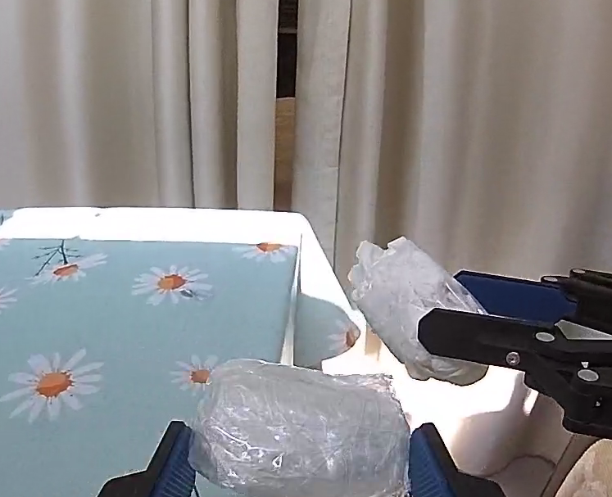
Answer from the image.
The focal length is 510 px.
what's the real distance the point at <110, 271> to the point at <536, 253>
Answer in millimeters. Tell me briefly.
Somewhere around 735 millimeters.

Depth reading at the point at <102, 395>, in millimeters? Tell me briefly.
About 265 millimeters.

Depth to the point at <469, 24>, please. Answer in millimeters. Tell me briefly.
Maybe 718 millimeters.

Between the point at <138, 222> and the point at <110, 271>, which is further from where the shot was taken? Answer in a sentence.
The point at <138, 222> is further away.

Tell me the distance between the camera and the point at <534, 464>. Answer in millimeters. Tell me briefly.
Close to 1083 millimeters.

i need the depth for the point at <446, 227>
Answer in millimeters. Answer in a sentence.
I'd say 876 millimeters.

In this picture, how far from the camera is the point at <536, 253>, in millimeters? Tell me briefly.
Depth: 852 millimeters.

